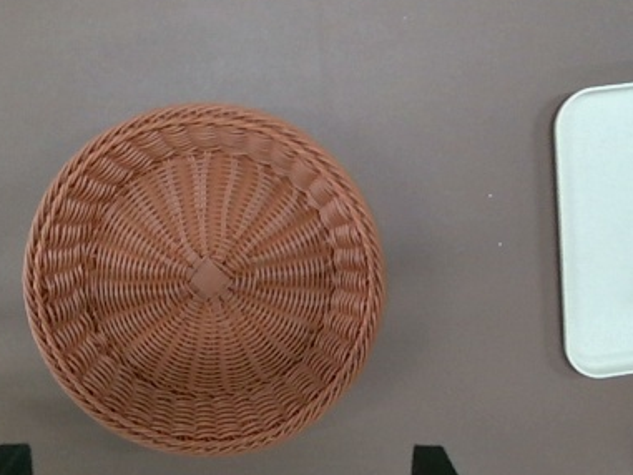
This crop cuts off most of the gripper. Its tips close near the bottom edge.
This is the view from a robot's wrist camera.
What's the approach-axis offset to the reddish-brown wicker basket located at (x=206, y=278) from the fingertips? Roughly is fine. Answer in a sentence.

The forward offset of the reddish-brown wicker basket located at (x=206, y=278) from the gripper's fingertips along the gripper's axis is 40 centimeters.

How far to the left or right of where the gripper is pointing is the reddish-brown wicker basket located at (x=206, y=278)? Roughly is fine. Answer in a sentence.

The lateral shift required before the jaws line up with the reddish-brown wicker basket located at (x=206, y=278) is 5 centimeters to the left.

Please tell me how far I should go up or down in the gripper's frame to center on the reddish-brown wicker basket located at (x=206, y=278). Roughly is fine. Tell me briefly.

Move the gripper 4 centimeters down.

